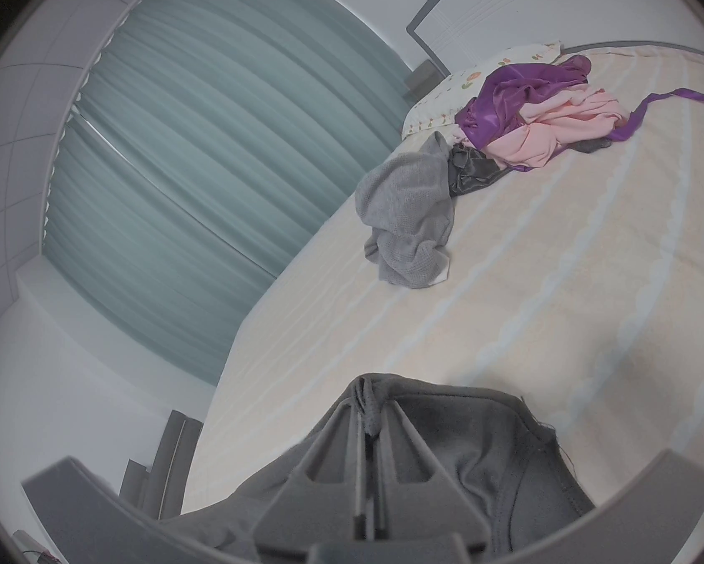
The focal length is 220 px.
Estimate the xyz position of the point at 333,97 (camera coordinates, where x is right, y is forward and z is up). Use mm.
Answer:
(-129, 1133, 1178)

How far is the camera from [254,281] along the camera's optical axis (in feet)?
5.202

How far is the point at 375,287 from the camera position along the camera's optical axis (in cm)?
35.1

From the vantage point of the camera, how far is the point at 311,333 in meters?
0.443

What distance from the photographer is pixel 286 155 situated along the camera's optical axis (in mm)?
1256

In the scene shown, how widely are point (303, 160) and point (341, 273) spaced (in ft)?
3.718

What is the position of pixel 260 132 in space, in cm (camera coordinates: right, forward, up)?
(-59.4, 116.9, 95.1)

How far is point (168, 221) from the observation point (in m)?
1.304

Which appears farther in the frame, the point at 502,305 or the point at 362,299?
the point at 362,299

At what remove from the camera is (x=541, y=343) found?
0.409ft

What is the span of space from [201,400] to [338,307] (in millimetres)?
2429

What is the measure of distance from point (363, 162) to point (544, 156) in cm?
130.6

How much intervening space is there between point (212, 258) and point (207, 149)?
77.5 centimetres

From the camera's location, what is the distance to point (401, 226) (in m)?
0.257

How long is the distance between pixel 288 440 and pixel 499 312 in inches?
13.16

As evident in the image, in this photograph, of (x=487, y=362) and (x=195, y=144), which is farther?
(x=195, y=144)

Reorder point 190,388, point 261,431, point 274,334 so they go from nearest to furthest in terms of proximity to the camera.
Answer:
point 261,431 < point 274,334 < point 190,388

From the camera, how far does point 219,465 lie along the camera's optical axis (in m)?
0.412

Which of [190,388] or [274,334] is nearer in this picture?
[274,334]

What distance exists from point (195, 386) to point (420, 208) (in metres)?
2.690

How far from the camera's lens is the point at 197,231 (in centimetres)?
137.6

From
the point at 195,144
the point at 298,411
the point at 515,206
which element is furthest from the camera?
the point at 195,144

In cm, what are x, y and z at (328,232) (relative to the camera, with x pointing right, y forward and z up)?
(-10.2, 91.5, 21.1)
